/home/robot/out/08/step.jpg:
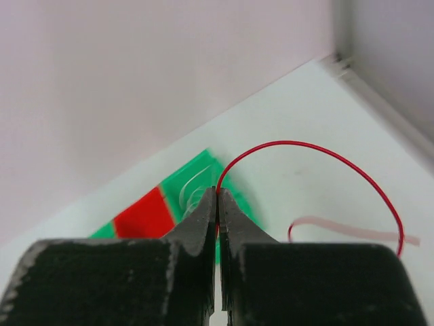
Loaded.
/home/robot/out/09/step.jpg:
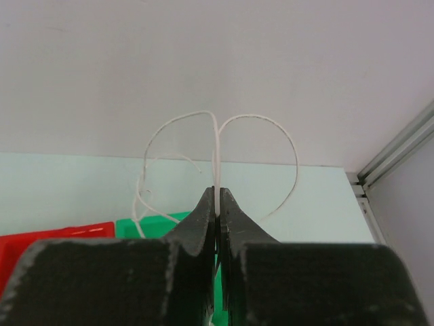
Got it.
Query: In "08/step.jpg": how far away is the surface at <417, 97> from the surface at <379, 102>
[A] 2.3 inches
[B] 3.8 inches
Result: A
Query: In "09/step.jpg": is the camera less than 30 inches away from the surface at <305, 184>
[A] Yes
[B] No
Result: A
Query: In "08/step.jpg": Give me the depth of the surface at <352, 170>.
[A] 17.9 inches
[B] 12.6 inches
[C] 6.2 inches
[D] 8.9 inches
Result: A
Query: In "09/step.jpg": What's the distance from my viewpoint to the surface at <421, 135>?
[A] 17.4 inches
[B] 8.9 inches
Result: A
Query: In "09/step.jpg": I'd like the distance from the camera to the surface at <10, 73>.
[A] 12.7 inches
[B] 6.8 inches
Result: A
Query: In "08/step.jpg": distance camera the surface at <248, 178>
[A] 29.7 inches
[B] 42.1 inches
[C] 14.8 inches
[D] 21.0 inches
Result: D
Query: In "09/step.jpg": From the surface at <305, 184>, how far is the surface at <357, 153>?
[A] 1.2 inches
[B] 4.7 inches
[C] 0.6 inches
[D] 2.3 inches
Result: B
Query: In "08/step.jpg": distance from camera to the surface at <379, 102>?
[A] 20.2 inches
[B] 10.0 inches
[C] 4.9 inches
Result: A
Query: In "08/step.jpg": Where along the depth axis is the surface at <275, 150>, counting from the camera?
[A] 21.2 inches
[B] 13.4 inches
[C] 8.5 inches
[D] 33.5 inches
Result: A
